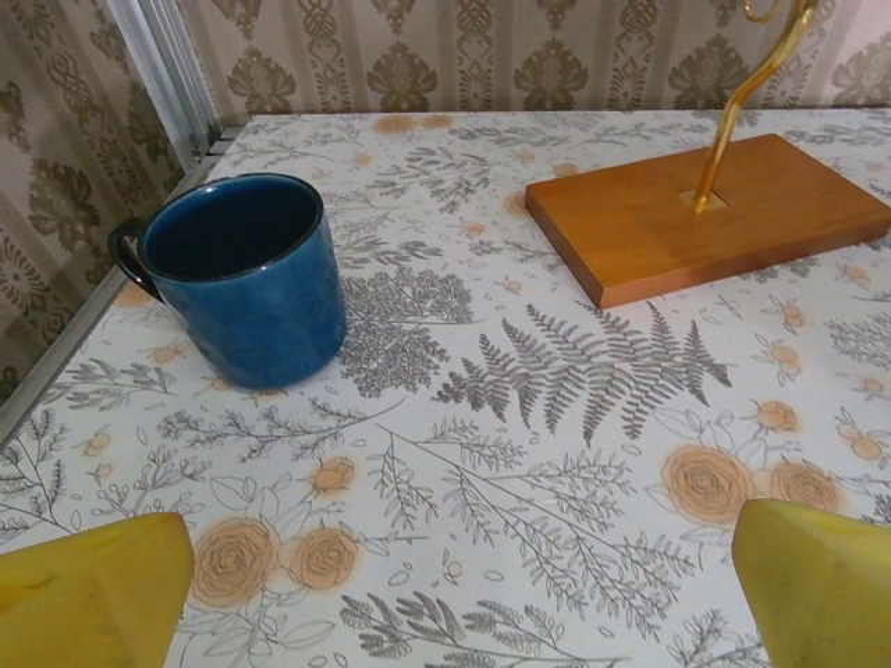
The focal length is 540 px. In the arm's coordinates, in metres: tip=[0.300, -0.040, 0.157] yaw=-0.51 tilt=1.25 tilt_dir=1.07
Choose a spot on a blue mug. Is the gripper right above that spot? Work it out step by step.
Blue mug: pixel (244, 279)
Where the gripper would land: below the picture
Error right in the picture ≈ -0.094 m
Error up in the picture ≈ 0.141 m
Picture right, in the arm's axes = (cos(yaw), sin(yaw)) = (cos(-0.51), sin(-0.51)) = (0.873, -0.488)
Picture up, in the arm's axes = (-sin(yaw), cos(yaw)) = (0.488, 0.873)
Move = error right × picture right + error up × picture up = -0.094 × (0.873, -0.488) + 0.141 × (0.488, 0.873) = (-0.013, 0.169) m
Goal = tip + move = (0.300, -0.040) + (-0.013, 0.169) = (0.287, 0.129) m
Length of the move = √((-0.013)² + 0.169²) = 0.169 m
Lined up (within 0.02 m)? 0.169 ≥ 0.02, so no
